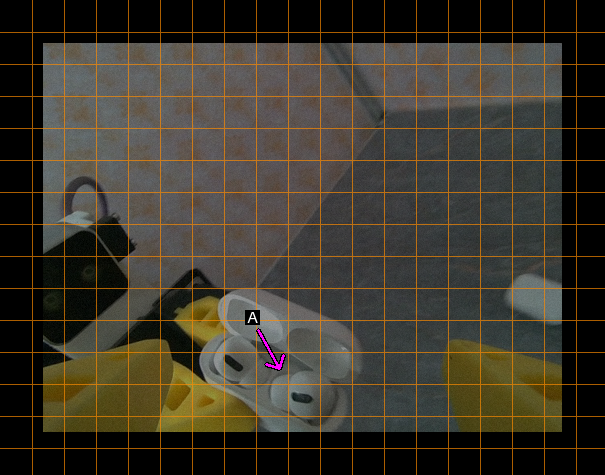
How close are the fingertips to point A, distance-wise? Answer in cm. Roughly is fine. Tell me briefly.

The distance separating point A from the fingertips is 3 cm.

